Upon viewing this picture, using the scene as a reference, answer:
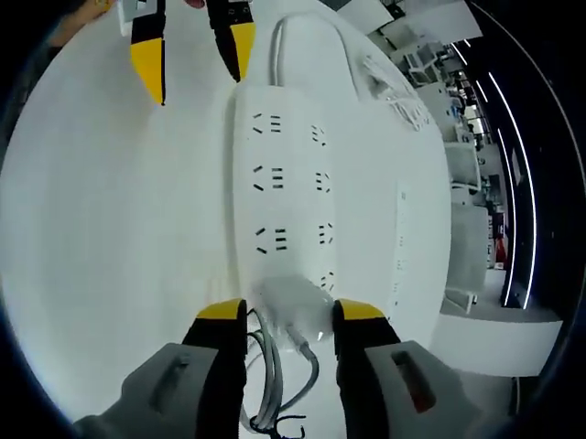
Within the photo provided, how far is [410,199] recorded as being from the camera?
13.24 inches

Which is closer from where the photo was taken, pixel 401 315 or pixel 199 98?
pixel 199 98

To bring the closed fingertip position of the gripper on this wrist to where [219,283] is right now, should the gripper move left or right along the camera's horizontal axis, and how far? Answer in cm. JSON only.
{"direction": "left", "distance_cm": 7.0}

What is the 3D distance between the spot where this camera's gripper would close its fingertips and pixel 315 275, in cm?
3.2

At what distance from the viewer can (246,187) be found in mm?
135

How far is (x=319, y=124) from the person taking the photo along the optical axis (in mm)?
175

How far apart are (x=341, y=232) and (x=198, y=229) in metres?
0.151

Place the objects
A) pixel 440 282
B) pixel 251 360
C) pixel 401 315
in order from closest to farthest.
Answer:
pixel 251 360, pixel 401 315, pixel 440 282

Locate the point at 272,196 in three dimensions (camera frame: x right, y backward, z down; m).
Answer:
(-0.014, -0.141, -0.016)

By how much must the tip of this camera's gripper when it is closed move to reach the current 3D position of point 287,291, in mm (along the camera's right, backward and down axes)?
(-14, 7, -8)

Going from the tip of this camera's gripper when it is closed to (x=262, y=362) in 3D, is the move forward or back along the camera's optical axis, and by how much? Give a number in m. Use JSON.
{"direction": "forward", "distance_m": 0.029}

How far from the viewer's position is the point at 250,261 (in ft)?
0.462

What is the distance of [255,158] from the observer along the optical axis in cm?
13.7

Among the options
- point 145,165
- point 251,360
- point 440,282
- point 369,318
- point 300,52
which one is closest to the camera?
point 369,318

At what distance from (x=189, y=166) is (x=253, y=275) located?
3.87 inches

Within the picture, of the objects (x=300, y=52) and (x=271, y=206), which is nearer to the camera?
(x=271, y=206)

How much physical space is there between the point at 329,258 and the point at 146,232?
156 mm

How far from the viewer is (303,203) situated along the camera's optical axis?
0.152 m

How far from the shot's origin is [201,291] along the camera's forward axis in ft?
0.445

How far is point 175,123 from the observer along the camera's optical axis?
0.404 ft

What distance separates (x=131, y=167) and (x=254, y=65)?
0.160m

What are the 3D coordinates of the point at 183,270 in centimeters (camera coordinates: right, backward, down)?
(-8.3, -12.9, 4.0)

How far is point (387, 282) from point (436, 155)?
1.763 feet

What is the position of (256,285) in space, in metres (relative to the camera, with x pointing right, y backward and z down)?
(-0.027, -0.141, 0.052)

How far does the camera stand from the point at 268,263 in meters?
0.144

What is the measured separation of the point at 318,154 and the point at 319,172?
0.059 ft

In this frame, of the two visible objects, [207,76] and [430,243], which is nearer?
[207,76]
